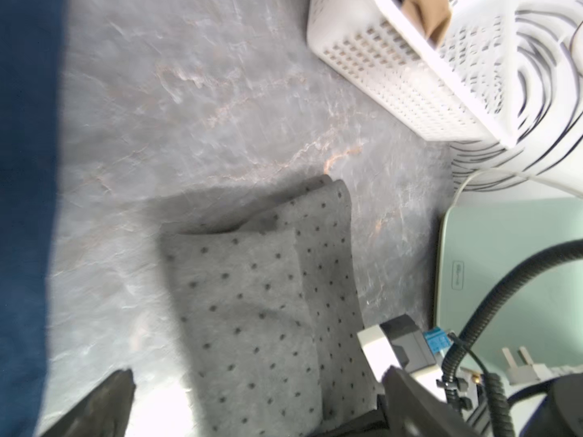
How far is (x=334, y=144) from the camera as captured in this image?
31.6 centimetres

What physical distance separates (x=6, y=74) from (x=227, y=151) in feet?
0.464

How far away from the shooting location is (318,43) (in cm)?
28.6

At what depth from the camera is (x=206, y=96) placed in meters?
0.215

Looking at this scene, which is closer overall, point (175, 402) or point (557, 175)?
point (175, 402)

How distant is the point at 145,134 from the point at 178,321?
129 mm

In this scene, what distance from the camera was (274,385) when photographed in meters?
0.213

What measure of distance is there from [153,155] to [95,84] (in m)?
0.054

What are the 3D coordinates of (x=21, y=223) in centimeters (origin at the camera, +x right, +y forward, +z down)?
(-14.9, 13.2, 0.2)

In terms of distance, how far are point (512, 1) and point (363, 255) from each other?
39.9cm

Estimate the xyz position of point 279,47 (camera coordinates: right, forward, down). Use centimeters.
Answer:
(-1.3, 26.6, -15.6)

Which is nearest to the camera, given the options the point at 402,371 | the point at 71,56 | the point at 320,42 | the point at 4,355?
the point at 402,371

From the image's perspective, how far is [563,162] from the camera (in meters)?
0.489

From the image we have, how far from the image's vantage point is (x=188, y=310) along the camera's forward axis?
7.08 inches

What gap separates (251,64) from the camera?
245mm

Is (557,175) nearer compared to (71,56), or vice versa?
(71,56)

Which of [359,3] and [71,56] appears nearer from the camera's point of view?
[71,56]

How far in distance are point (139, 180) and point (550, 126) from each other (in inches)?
24.43

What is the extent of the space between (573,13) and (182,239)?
25.56 inches

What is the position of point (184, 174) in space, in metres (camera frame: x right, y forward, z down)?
(-0.083, 0.202, -0.032)

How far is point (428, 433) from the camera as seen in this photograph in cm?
7.5

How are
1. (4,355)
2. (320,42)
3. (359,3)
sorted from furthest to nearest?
(320,42), (359,3), (4,355)

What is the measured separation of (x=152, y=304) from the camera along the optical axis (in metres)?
0.183
